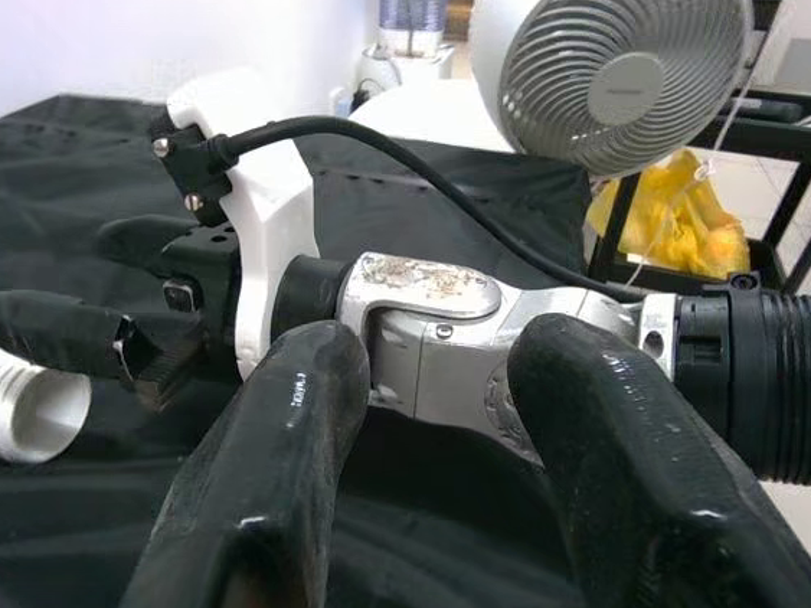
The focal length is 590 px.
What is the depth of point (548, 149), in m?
0.589
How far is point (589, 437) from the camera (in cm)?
7.2
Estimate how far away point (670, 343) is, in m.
0.166
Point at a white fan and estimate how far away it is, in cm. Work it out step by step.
Location: (612, 54)
Edge pixels: (474, 72), (742, 72)
Size in the image = 742 - 474 = 268 px
Physical size ≈ 24.0 cm
Depth = focal length · physical size / size in the image = 590 · 24.0 / 268 = 52.8 cm
